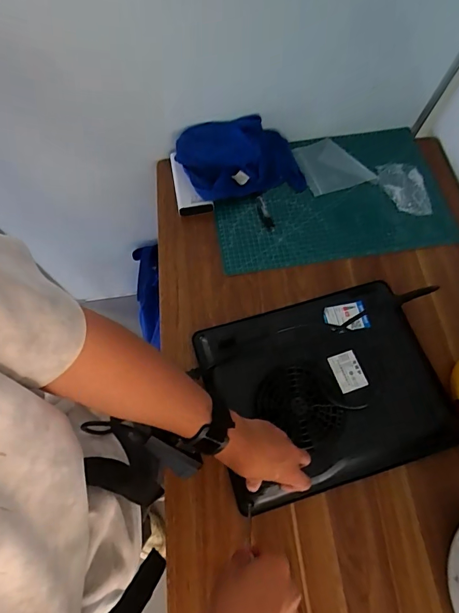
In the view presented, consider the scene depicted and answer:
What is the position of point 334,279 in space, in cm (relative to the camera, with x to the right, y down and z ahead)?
(18.7, -4.7, 69.0)

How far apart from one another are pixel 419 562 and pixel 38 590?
486 mm

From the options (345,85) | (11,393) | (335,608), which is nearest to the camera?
(11,393)

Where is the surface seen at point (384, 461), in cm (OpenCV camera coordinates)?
(21.7, 21.7, 54.5)

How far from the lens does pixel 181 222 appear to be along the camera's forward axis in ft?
2.424

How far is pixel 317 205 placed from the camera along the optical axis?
76.1 cm

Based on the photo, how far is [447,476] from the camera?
1.824ft

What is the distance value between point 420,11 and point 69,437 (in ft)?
2.538

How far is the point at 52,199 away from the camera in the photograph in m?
1.013

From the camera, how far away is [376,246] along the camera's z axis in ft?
2.348

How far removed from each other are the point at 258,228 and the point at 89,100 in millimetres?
379

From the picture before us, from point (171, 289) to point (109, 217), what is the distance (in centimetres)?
49.1

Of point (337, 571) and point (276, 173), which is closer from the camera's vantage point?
point (337, 571)

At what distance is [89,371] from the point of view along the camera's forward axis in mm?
300

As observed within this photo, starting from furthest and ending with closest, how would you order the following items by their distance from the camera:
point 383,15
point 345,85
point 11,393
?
1. point 345,85
2. point 383,15
3. point 11,393

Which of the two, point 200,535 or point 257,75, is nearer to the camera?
point 200,535

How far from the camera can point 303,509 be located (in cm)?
53.1

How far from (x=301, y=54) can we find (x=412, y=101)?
1.028ft

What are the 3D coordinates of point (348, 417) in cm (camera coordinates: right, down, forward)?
(16.6, 15.5, 54.1)

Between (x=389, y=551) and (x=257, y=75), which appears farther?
(x=257, y=75)

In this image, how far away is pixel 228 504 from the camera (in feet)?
1.751

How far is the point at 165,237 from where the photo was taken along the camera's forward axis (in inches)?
27.99

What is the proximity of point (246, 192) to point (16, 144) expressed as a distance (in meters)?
0.513
